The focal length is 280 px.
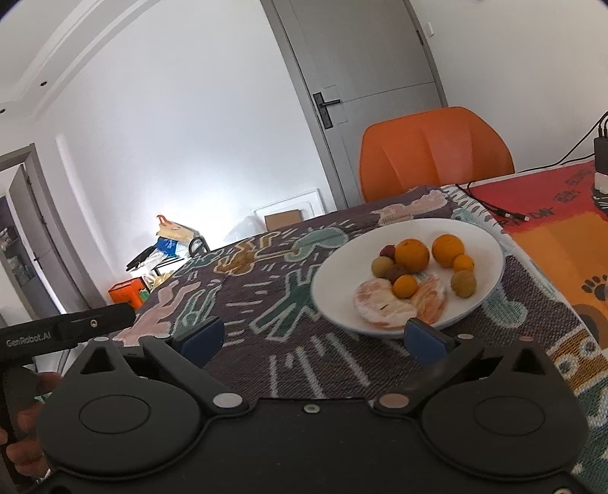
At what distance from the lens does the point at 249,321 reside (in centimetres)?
35.3

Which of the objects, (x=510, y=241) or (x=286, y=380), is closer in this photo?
(x=286, y=380)

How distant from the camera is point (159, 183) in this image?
1.887 meters

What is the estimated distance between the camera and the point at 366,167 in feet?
2.507

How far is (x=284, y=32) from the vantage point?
1.366m

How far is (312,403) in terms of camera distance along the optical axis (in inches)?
2.25

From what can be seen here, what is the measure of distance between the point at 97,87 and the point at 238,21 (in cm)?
133.8

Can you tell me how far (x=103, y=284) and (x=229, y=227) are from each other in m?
1.585

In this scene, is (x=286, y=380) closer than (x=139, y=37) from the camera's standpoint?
Yes

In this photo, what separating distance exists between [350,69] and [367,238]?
1540 mm

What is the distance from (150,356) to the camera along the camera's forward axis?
73 mm

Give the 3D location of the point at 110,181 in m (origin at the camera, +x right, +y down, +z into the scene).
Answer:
(-1.712, -0.591, 1.908)

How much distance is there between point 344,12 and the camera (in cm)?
127.7

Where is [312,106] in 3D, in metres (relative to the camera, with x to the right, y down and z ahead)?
(0.006, -0.885, 1.575)

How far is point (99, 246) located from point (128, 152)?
1056 mm

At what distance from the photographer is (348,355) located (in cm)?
24.3

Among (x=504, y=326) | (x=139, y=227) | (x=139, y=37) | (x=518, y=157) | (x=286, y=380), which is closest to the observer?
(x=504, y=326)

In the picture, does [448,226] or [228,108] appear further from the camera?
[228,108]

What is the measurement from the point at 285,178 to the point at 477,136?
1.297 metres

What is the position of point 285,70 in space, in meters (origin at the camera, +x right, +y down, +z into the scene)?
(-0.162, -1.110, 1.489)

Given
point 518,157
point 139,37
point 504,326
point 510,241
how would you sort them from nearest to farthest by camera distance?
point 504,326 < point 510,241 < point 518,157 < point 139,37

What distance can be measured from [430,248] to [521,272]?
120 millimetres

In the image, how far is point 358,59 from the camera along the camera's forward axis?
1.418 metres
